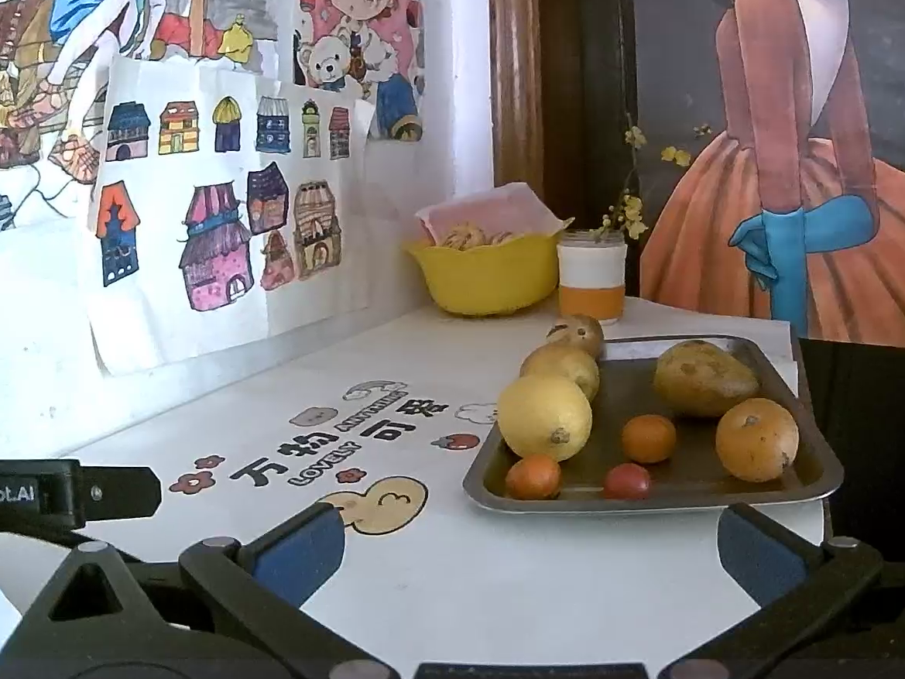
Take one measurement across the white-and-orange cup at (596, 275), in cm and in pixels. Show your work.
Physical size ≈ 7.7 cm
Edge pixels: (559, 275), (625, 275)
Size in the image = 625 - 559 = 66 px
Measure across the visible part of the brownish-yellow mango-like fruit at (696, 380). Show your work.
Physical size ≈ 5.8 cm
Edge pixels: (663, 401), (736, 357)
Size in the image = √((736 - 663)² + (401 - 357)²) = 85 px
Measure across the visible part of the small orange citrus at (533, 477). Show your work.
Physical size ≈ 2.9 cm
Edge pixels: (505, 477), (560, 477)
Size in the image = 560 - 505 = 55 px
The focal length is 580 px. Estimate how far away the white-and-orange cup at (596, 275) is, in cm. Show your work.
Distance = focal length × physical size / size in the image = 580 × 7.7 / 66 = 67.7 cm
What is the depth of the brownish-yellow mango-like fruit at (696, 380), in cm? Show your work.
Distance = focal length × physical size / size in the image = 580 × 5.8 / 85 = 39.6 cm
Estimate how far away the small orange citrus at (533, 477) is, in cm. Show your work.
Distance = focal length × physical size / size in the image = 580 × 2.9 / 55 = 30.6 cm
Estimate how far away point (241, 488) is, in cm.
31.4
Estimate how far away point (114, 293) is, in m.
0.37
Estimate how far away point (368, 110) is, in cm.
61.1
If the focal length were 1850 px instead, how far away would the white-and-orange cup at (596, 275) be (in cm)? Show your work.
Distance = focal length × physical size / size in the image = 1850 × 7.7 / 66 = 215.8 cm
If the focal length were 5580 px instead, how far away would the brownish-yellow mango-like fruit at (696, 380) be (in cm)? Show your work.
Distance = focal length × physical size / size in the image = 5580 × 5.8 / 85 = 380.8 cm
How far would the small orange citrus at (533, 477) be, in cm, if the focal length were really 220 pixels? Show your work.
Distance = focal length × physical size / size in the image = 220 × 2.9 / 55 = 11.6 cm
